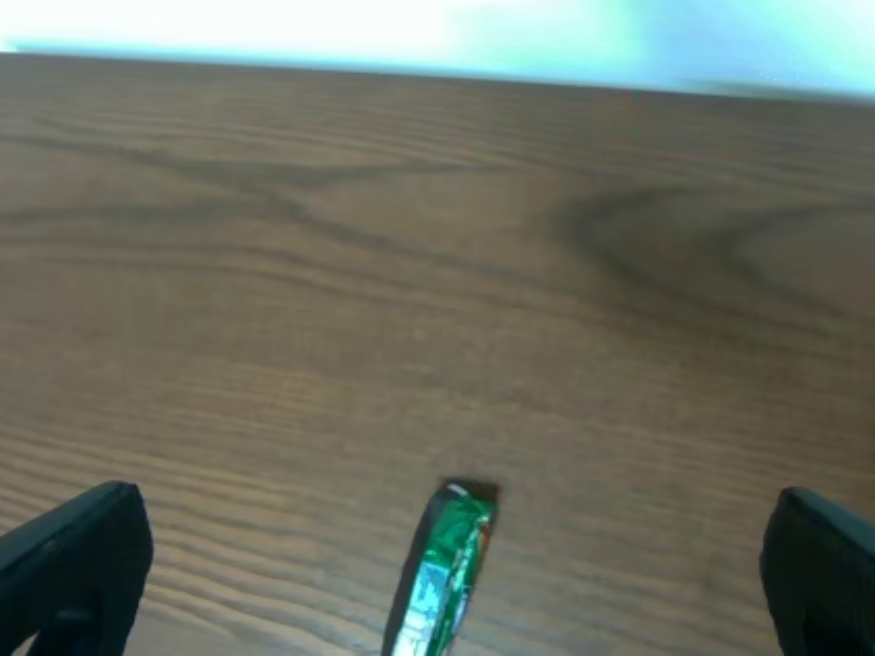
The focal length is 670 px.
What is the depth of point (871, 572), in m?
0.072
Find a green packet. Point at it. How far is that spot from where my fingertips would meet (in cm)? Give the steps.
Where the fingertips would meet: at (443, 522), depth: about 9.5 cm
Green packet: at (451, 539), depth: about 32.4 cm
Forward = object depth - fingertip depth = 32.4 - 9.5 = 22.9 cm
Right of the fingertips: about 0.2 cm
Down from the fingertips: about 8.9 cm
Straight-line distance = sqrt(forward^2 + right^2 + down^2) = sqrt(22.9^2 + 0.2^2 + 8.9^2) = 24.6 cm
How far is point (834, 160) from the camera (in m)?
0.392
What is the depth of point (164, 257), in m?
0.434
